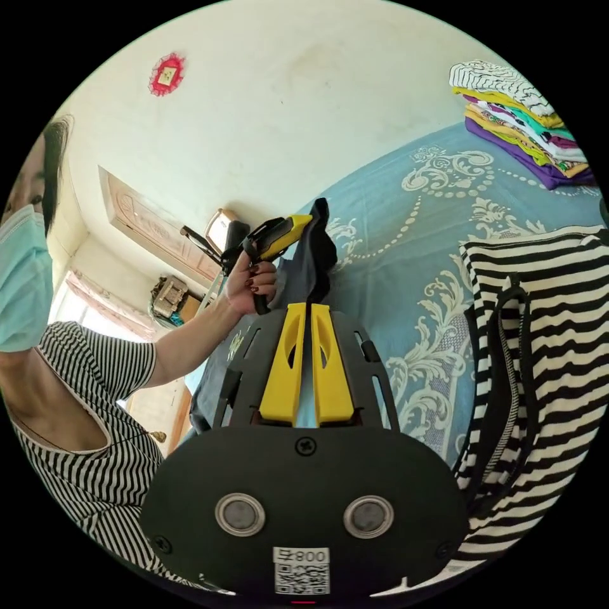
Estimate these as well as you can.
Operator: Tell me the distance from the camera to the point at 339,395.
Robot: Around 0.066 metres
Operator: Which one is more distant from the lens: the point at 402,173 or the point at 448,208?
Robot: The point at 402,173
Operator: At what distance from the camera does the point at 434,395 appear?
Robot: Around 0.143 metres
Operator: The point at 276,199 closer than the point at 361,207? Reply YES or NO.
Robot: NO
Operator: what is distance of the point at 350,304 to the camera
Robot: Around 0.302 metres
Operator: Distance from the point at 402,173 to the point at 434,395?
Robot: Around 0.543 metres
